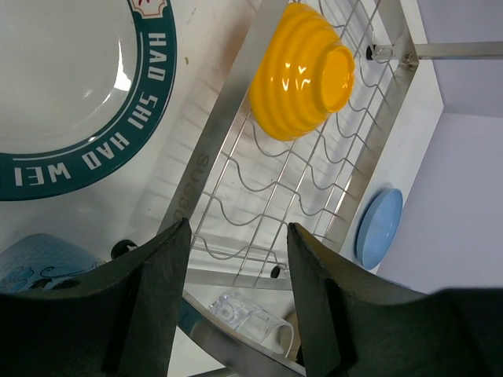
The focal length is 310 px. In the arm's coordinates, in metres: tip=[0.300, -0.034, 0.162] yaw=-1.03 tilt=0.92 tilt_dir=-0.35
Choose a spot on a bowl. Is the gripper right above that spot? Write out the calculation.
Bowl: pixel (302, 82)
Going straight down, the gripper lands at: (122, 170)
Gap right in the image ≈ 0.130 m
Gap up in the image ≈ 0.063 m
Image right, in the arm's axes = (cos(yaw), sin(yaw)) = (cos(-1.03), sin(-1.03)) = (0.515, -0.857)
Image up, in the arm's axes = (-sin(yaw), cos(yaw)) = (0.857, 0.515)
Move = gap right × image right + gap up × image up = 0.130 × (0.515, -0.857) + 0.063 × (0.857, 0.515) = (0.121, -0.079) m
New position = tip + move = (0.300, -0.034) + (0.121, -0.079) = (0.421, -0.113) m
Distance to move = √(0.121² + (-0.079)²) = 0.145 m
Lined up (within 0.02 m)? 0.145 ≥ 0.02, so no
